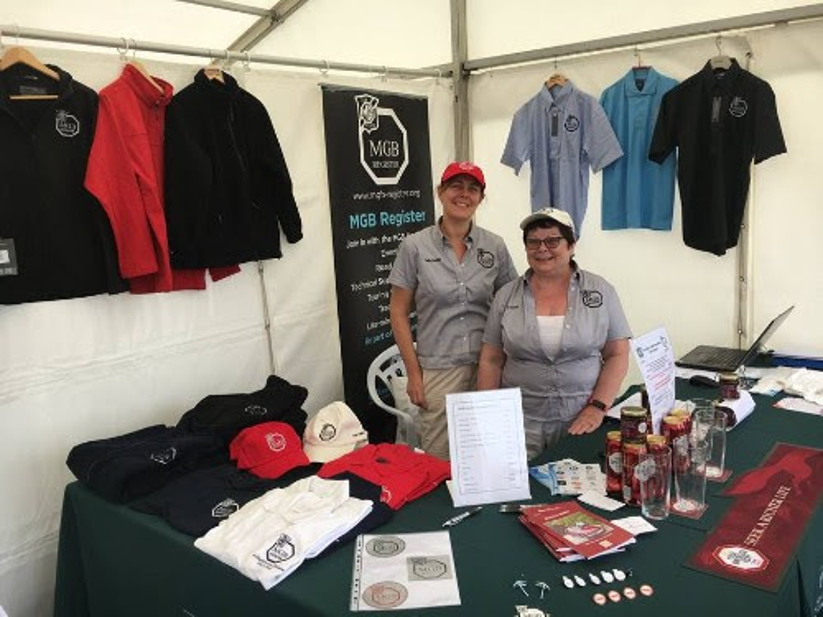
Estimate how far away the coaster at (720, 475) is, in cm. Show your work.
Edge pixels: (706, 475), (731, 476)
Real size ≈ 6.4 cm
Size in pixels = √((731 - 706)² + (476 - 475)²) = 25 px
Focal length ≈ 660 px
Distance from the camera = focal length × real size / size in pixels = 660 × 6.4 / 25 = 169.0 cm
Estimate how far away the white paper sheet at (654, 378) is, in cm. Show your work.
Edge pixels: (636, 337), (660, 432)
Real size ≈ 25.3 cm
Size in pixels = √((660 - 636)² + (432 - 337)²) = 98 px
Distance from the camera = focal length × real size / size in pixels = 660 × 25.3 / 98 = 170.4 cm
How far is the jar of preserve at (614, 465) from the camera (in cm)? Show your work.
Edge pixels: (614, 431), (614, 496)
Real size ≈ 15.6 cm
Size in pixels = 496 - 431 = 65 px
Distance from the camera = focal length × real size / size in pixels = 660 × 15.6 / 65 = 158.4 cm
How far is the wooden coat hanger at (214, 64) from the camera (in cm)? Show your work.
Edge pixels: (219, 50), (212, 79)
Real size ≈ 11.5 cm
Size in pixels = √((219 - 212)² + (79 - 50)²) = 30 px
Distance from the camera = focal length × real size / size in pixels = 660 × 11.5 / 30 = 253.0 cm
